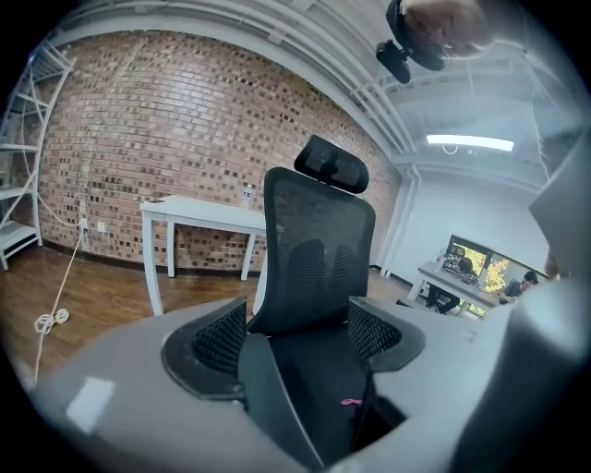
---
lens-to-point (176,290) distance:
0.9 m.
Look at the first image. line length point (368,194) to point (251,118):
2.1 m.
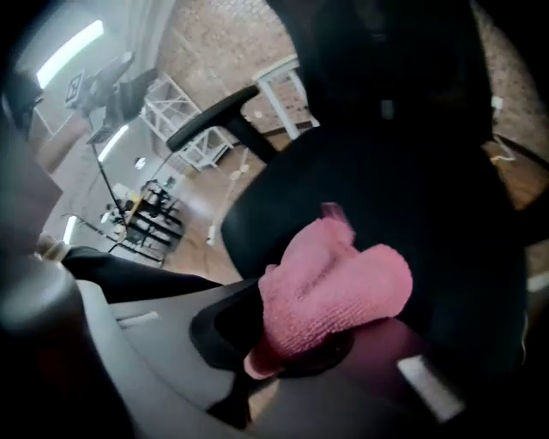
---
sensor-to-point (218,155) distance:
2.3 m.
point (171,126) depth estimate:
1.6 m.
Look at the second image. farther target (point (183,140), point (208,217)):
Point (208,217).
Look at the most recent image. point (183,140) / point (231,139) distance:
2.6 m.
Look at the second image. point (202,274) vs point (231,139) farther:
Point (231,139).
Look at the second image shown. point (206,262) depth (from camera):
1.1 m.
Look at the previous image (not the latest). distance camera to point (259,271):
1.5 m.
